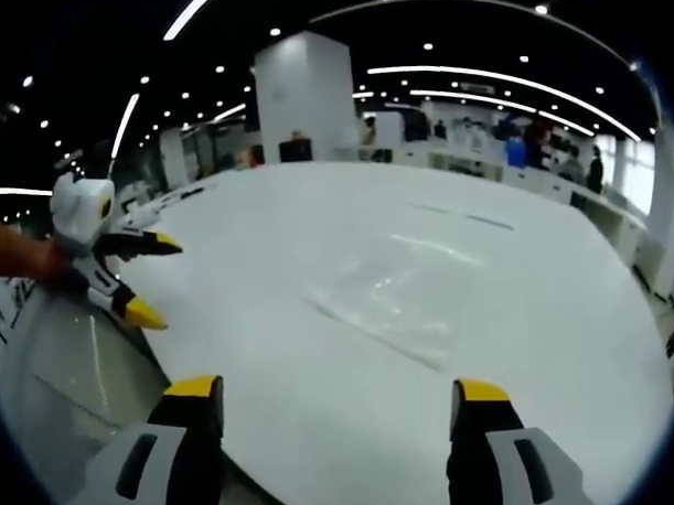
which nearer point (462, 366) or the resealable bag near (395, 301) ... point (462, 366)
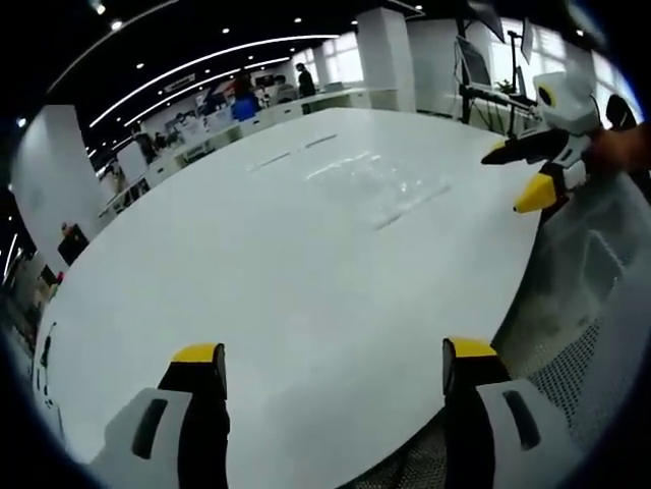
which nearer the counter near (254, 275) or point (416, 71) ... counter near (254, 275)
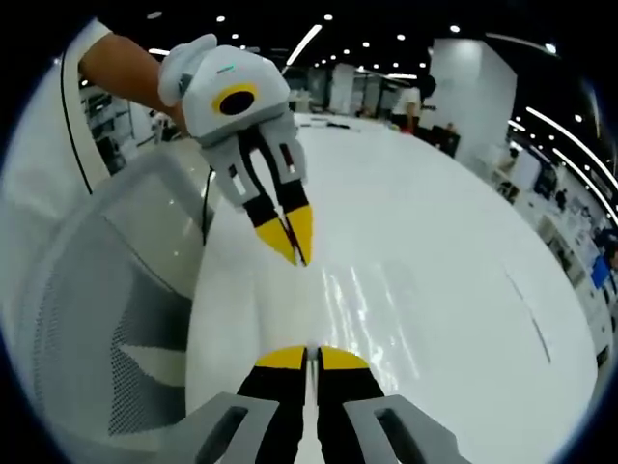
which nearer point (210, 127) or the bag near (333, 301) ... point (210, 127)
